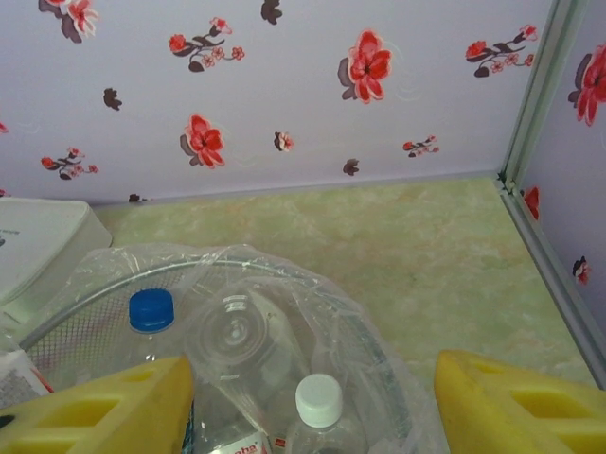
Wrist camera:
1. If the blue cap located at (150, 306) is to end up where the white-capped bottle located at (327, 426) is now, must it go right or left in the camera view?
right
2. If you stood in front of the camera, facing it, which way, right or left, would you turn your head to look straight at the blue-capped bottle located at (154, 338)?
right
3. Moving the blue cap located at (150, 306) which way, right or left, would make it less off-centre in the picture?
right
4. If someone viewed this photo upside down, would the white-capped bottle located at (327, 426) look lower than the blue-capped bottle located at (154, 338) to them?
no
